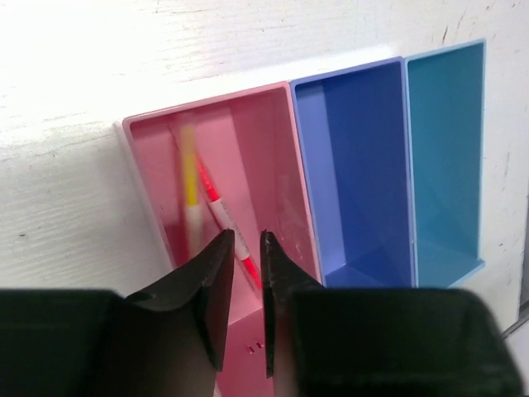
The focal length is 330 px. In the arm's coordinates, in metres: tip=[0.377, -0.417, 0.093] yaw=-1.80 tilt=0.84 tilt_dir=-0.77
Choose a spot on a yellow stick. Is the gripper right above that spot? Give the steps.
Yellow stick: at (190, 179)
Where the gripper would land: (196, 209)
Gap right in the image ≈ -0.004 m
Gap up in the image ≈ 0.020 m
Image right, in the arm's axes = (cos(yaw), sin(yaw)) = (cos(-1.80), sin(-1.80)) = (-0.227, -0.974)
Image up, in the arm's axes = (-sin(yaw), cos(yaw)) = (0.974, -0.227)
Move = gap right × image right + gap up × image up = -0.004 × (-0.227, -0.974) + 0.020 × (0.974, -0.227) = (0.020, -0.001) m
Target = tip + move = (0.377, -0.417) + (0.020, -0.001) = (0.397, -0.418) m
Distance to move = √(0.020² + (-0.001)²) = 0.02002 m
Lined up (within 0.02 m)? 0.02002 ≥ 0.02, so no
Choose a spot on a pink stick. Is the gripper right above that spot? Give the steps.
Pink stick: at (216, 198)
Where the gripper would land: (196, 209)
Gap right in the image ≈ 0.014 m
Gap up in the image ≈ 0.005 m
Image right, in the arm's axes = (cos(yaw), sin(yaw)) = (cos(-1.80), sin(-1.80)) = (-0.227, -0.974)
Image up, in the arm's axes = (-sin(yaw), cos(yaw)) = (0.974, -0.227)
Move = gap right × image right + gap up × image up = 0.014 × (-0.227, -0.974) + 0.005 × (0.974, -0.227) = (0.002, -0.015) m
Target = tip + move = (0.377, -0.417) + (0.002, -0.015) = (0.379, -0.432) m
Distance to move = √(0.002² + (-0.015)²) = 0.015 m
Lined up (within 0.02 m)? 0.015 < 0.02, so yes
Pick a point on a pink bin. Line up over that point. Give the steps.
Pink bin: at (264, 133)
Where the gripper would land: (196, 209)
Gap right in the image ≈ 0.027 m
Gap up in the image ≈ 0.047 m
Image right, in the arm's axes = (cos(yaw), sin(yaw)) = (cos(-1.80), sin(-1.80)) = (-0.227, -0.974)
Image up, in the arm's axes = (-sin(yaw), cos(yaw)) = (0.974, -0.227)
Move = gap right × image right + gap up × image up = 0.027 × (-0.227, -0.974) + 0.047 × (0.974, -0.227) = (0.040, -0.037) m
Target = tip + move = (0.377, -0.417) + (0.040, -0.037) = (0.417, -0.454) m
Distance to move = √(0.040² + (-0.037)²) = 0.054 m
Lined up to begin with (within 0.02 m)? 0.054 ≥ 0.02, so no
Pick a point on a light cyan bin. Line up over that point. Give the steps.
Light cyan bin: at (446, 149)
Where the gripper would land: (196, 209)
Gap right in the image ≈ 0.183 m
Gap up in the image ≈ 0.037 m
Image right, in the arm's axes = (cos(yaw), sin(yaw)) = (cos(-1.80), sin(-1.80)) = (-0.227, -0.974)
Image up, in the arm's axes = (-sin(yaw), cos(yaw)) = (0.974, -0.227)
Move = gap right × image right + gap up × image up = 0.183 × (-0.227, -0.974) + 0.037 × (0.974, -0.227) = (-0.006, -0.187) m
Target = tip + move = (0.377, -0.417) + (-0.006, -0.187) = (0.371, -0.604) m
Distance to move = √((-0.006)² + (-0.187)²) = 0.187 m
Lined up to begin with (within 0.02 m)? 0.187 ≥ 0.02, so no
